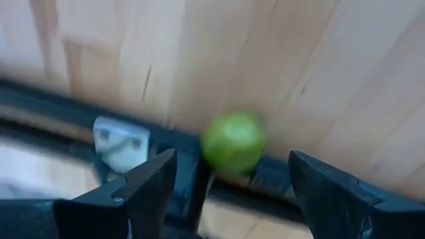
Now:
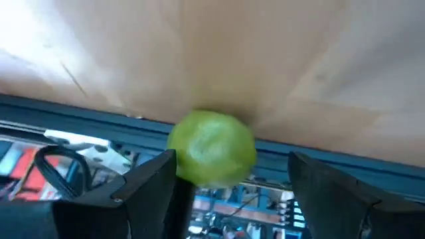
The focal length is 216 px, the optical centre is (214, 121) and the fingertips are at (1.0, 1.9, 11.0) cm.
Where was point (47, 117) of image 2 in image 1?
[101, 114]
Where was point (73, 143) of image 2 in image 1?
[114, 137]
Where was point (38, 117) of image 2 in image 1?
[92, 113]
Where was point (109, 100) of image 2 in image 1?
[159, 106]
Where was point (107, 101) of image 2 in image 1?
[156, 107]
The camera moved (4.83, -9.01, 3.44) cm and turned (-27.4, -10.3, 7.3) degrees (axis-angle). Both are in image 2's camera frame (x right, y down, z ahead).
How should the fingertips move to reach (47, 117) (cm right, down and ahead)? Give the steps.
In image 1: (101, 114)
Lens distortion: small
With the camera's turn undone = (101, 114) rotated by (27.4, 10.3, -7.3) degrees = (130, 19)
Disparity in y = 19 - 117 = -98 px
Pixels from centre = 19 - 121 = -102 px
Depth = (focal length * move down - pixels from centre * move ahead) / disparity = (216 * (-9.01) - (-102) * 3.44) / (-98) = (-1946.16 - (-350.88)) / (-98) = -1595.28 / (-98) = 16.3 cm
Right of the camera ≈ -12.8 cm
Down from the camera ≈ -0.3 cm
Offset = (right, down, depth) - fingertips = (-12.8, -0.3, 16.3) - (1.0, 1.9, 11.0) = (-13.8, -2.2, 5.3) cm
If I closed now, would that point be between the fingertips? no
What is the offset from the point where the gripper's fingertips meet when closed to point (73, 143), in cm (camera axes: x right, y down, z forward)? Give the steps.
In image 1: (114, 137)
Lens distortion: small
With the camera's turn undone = (114, 137) rotated by (27.4, 10.3, -7.3) degrees = (150, 42)
Disparity in y = 42 - 143 = -101 px
Pixels from centre = 42 - 121 = -79 px
Depth = (focal length * move down - pixels from centre * move ahead) / disparity = (216 * (-9.01) - (-79) * 3.44) / (-101) = (-1946.16 - (-271.76)) / (-101) = -1674.4 / (-101) = 16.6 cm
Right of the camera ≈ -11.0 cm
Down from the camera ≈ 1.7 cm
Offset = (right, down, depth) - fingertips = (-11.0, 1.7, 16.6) - (1.0, 1.9, 11.0) = (-12.0, -0.2, 5.6) cm
If I closed now, would that point be between the fingertips? no
